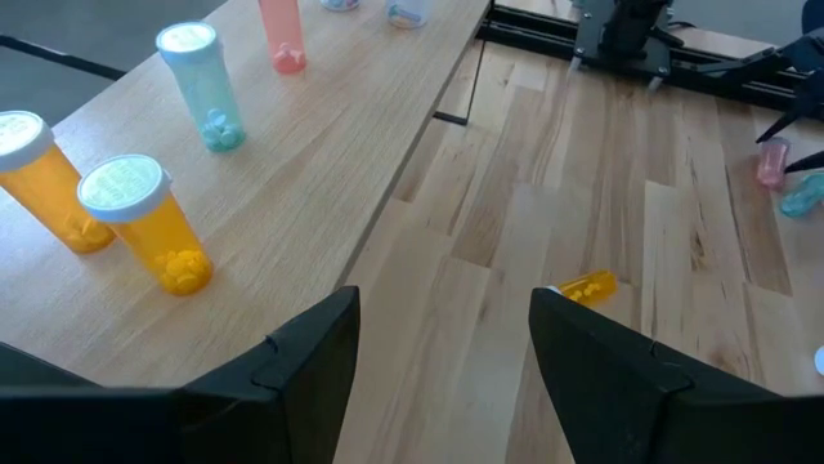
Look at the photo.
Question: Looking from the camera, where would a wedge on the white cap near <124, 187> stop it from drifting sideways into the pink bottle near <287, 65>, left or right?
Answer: right

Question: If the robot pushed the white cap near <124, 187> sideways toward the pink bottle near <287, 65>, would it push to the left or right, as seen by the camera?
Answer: right

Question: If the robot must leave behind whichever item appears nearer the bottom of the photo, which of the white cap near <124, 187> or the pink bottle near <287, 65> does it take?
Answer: the pink bottle

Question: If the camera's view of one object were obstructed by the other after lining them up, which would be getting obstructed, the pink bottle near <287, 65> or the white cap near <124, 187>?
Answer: the pink bottle

